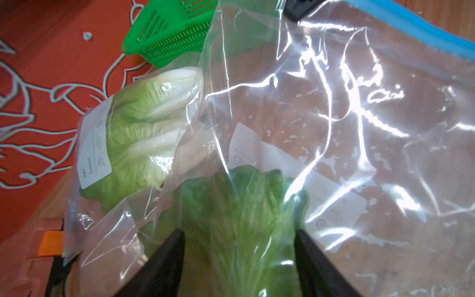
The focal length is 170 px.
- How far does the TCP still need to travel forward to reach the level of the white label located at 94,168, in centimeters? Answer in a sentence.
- The white label located at 94,168 lies ahead of the gripper tips, along the gripper axis, by 10.6 centimeters.
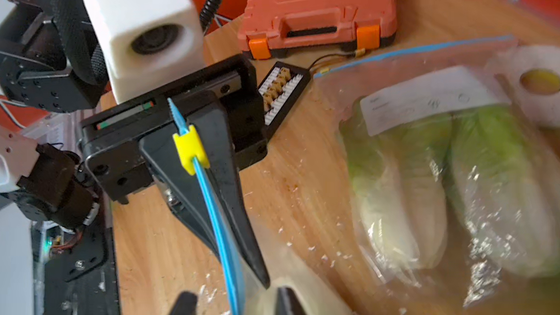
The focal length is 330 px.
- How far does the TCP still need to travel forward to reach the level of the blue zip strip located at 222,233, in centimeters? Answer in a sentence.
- The blue zip strip located at 222,233 lies ahead of the gripper tips, along the gripper axis, by 3.2 centimeters.
